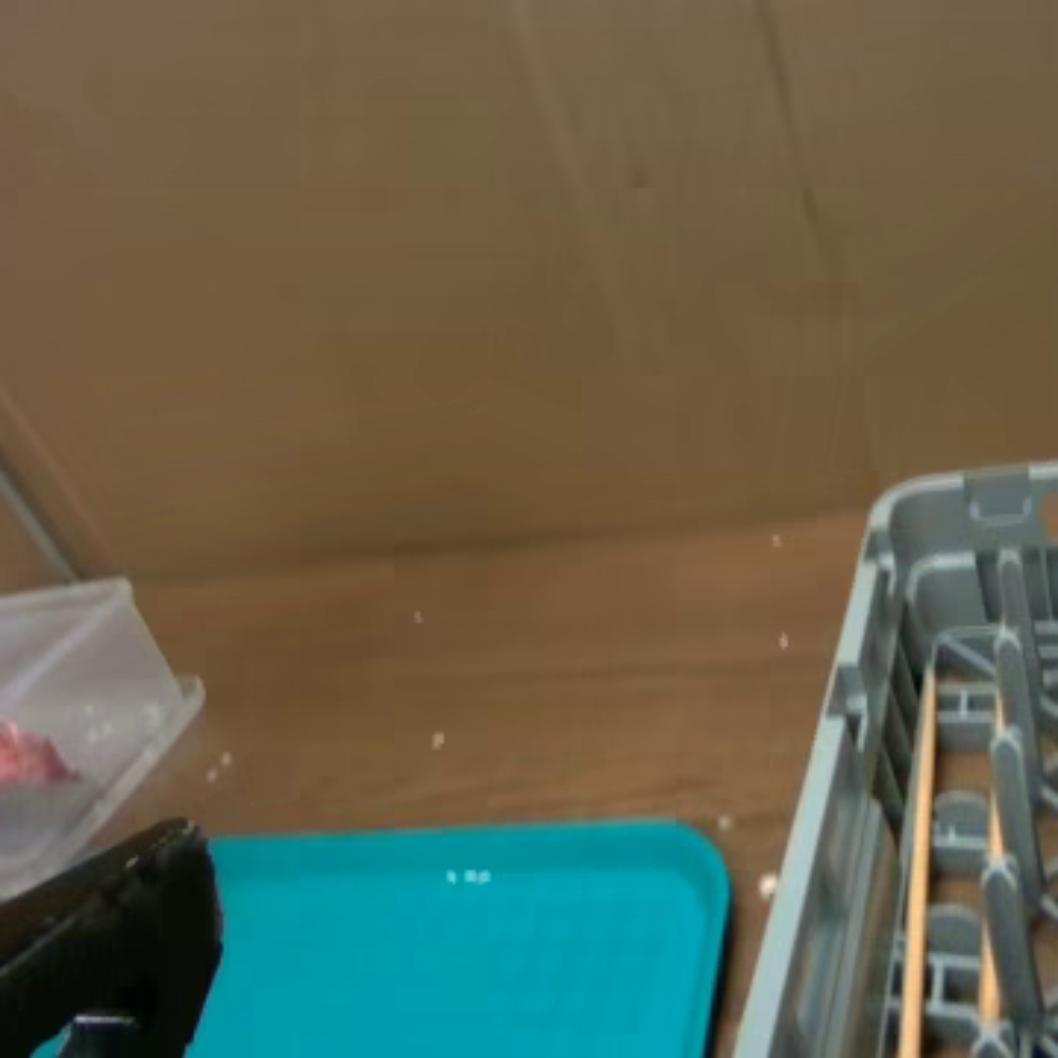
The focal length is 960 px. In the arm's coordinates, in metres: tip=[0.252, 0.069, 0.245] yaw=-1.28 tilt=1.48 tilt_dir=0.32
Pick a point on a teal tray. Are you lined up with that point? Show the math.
Teal tray: at (515, 941)
Where the gripper would land, going straight down: below the picture
Error right in the picture ≈ -0.147 m
Error up in the picture ≈ 0.205 m
Picture right, in the arm's axes = (cos(yaw), sin(yaw)) = (cos(-1.28), sin(-1.28)) = (0.287, -0.958)
Picture up, in the arm's axes = (-sin(yaw), cos(yaw)) = (0.958, 0.287)
Move = error right × picture right + error up × picture up = -0.147 × (0.287, -0.958) + 0.205 × (0.958, 0.287) = (0.154, 0.200) m
Goal = tip + move = (0.252, 0.069) + (0.154, 0.200) = (0.406, 0.269) m
Length of the move = √(0.154² + 0.200²) = 0.252 m
Lined up (within 0.02 m)? 0.252 ≥ 0.02, so no
